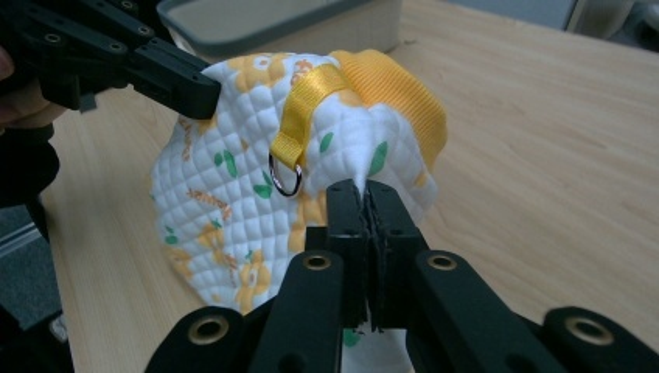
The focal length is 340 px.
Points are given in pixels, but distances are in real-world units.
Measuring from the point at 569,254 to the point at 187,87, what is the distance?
25.0 centimetres

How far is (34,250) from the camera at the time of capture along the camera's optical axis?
3.770ft

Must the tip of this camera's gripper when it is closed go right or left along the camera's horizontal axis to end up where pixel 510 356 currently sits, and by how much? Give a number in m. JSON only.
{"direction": "right", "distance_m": 0.017}

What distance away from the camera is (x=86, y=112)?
425 mm

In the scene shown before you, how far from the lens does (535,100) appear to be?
337 millimetres

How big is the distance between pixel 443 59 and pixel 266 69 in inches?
12.93

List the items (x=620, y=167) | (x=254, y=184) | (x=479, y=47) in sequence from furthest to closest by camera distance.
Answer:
(x=479, y=47) > (x=620, y=167) > (x=254, y=184)

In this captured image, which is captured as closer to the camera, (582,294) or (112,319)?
(582,294)

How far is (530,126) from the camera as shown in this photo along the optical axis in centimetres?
31.0

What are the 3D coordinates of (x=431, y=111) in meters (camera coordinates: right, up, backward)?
(0.046, 0.033, -0.151)

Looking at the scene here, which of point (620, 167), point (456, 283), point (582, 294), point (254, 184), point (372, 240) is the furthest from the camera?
point (620, 167)

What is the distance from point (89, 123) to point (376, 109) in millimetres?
420

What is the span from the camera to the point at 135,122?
39.7 cm

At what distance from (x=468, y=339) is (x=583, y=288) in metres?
0.208

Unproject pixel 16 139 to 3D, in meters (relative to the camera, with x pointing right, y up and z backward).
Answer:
(-0.188, 0.028, -0.202)

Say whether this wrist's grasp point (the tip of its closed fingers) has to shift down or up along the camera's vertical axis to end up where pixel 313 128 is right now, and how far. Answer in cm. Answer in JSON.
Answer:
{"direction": "up", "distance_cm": 2.8}

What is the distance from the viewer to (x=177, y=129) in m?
0.194

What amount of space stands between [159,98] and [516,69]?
37.6 cm

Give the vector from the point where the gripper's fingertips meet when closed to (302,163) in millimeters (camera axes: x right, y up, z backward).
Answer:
(-20, 16, -25)

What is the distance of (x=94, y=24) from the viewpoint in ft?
0.555

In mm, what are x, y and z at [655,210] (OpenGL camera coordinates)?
(228, -17, -235)

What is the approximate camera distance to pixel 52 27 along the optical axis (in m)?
0.145

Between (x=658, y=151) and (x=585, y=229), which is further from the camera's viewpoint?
(x=658, y=151)

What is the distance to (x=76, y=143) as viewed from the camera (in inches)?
14.95

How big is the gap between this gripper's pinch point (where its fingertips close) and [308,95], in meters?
0.046

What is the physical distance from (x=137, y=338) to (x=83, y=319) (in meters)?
0.047

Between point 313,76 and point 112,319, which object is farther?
point 112,319
